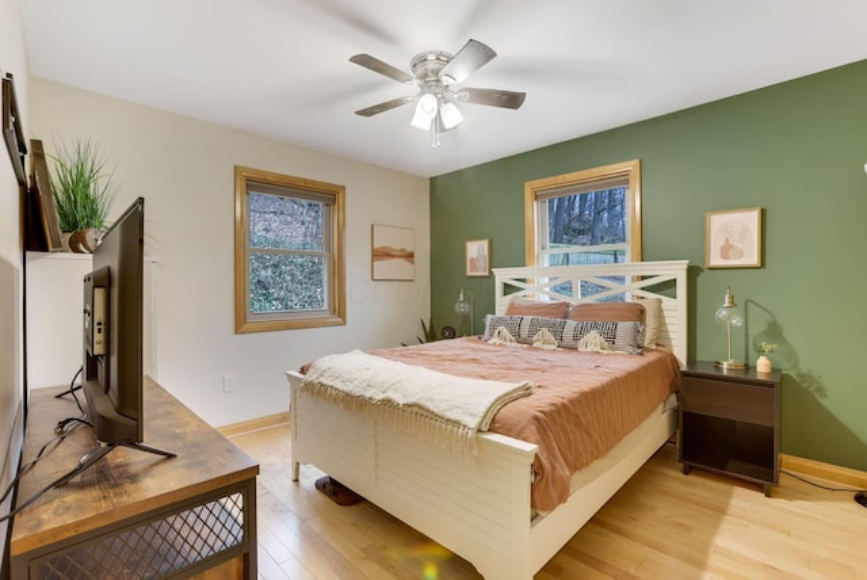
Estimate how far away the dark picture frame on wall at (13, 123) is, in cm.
137.5
